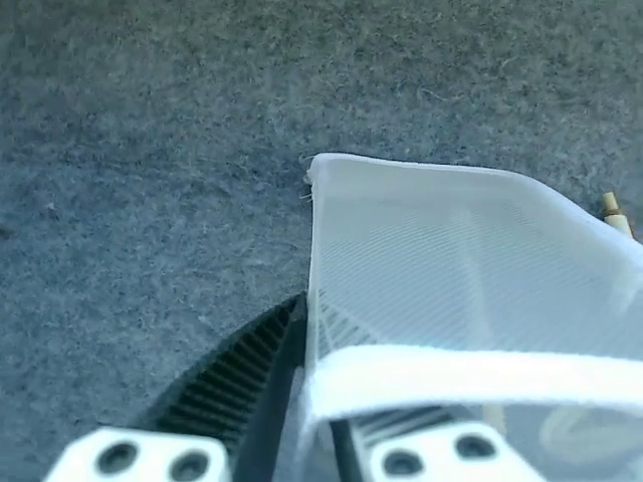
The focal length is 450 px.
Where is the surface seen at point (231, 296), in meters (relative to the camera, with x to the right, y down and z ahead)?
(-0.052, 0.033, 0.267)

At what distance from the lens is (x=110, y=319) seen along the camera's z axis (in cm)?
26.7

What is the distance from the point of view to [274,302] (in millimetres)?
266

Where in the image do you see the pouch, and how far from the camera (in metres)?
[452,261], 0.247 metres

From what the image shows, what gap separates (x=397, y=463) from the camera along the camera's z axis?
73 mm

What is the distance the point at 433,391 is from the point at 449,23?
26.5cm

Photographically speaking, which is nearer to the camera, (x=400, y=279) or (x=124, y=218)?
(x=400, y=279)

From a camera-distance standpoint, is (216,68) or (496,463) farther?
(216,68)

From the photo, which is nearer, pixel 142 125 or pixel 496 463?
pixel 496 463

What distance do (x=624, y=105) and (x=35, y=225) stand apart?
36.6 cm

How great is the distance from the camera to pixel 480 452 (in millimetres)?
75

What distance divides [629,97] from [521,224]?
0.111 meters

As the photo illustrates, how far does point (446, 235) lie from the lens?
0.252 metres

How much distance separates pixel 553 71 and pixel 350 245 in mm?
171

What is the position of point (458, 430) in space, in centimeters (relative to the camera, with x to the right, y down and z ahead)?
(2.3, 3.2, 7.7)

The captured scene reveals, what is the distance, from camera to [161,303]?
268 millimetres

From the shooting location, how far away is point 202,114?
0.927 ft

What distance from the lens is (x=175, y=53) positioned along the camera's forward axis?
0.288 meters
